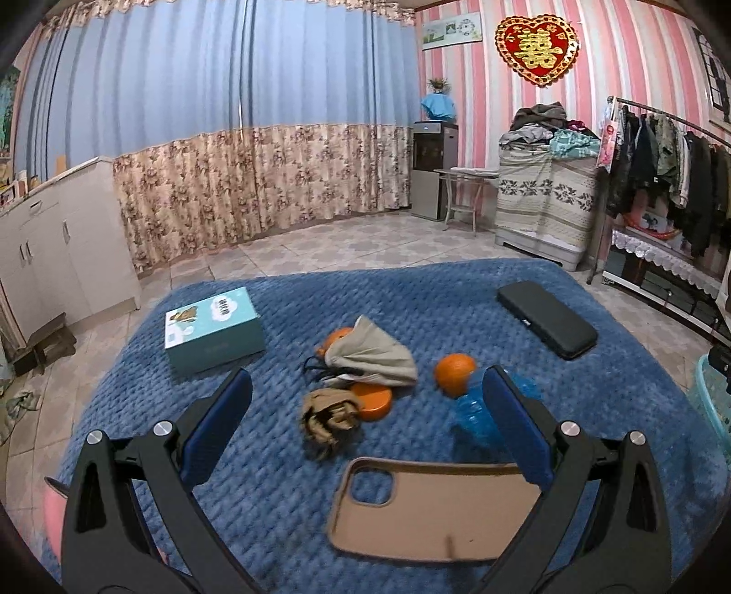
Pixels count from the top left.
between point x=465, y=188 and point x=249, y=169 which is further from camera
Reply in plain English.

It's point x=465, y=188.

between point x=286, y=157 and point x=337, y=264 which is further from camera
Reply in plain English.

It's point x=286, y=157.

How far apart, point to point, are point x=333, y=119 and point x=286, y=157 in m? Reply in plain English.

I get 0.58 m.

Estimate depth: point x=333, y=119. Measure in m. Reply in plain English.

Somewhere near 2.25 m.

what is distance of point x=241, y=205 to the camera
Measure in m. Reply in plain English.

2.08 m.

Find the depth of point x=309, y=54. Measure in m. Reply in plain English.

1.81 m, roughly.

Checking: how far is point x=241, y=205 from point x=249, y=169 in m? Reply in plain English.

Best guess: 0.30 m.

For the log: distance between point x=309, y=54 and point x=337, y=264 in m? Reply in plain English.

That's roughly 1.96 m.

